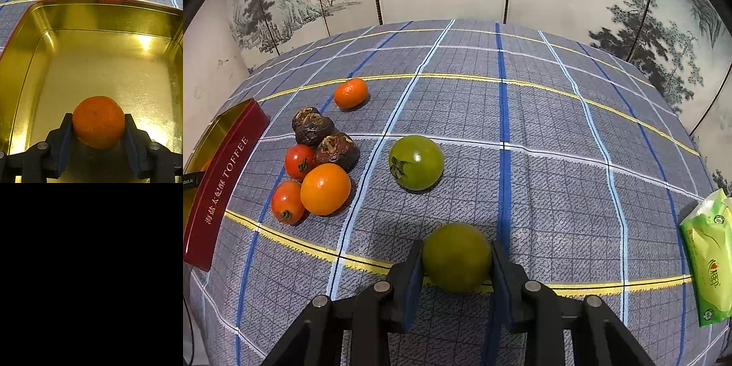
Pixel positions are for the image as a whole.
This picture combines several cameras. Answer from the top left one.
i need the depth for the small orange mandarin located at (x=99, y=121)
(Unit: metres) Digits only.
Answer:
0.098
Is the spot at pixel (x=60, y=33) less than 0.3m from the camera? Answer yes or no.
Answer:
Yes.
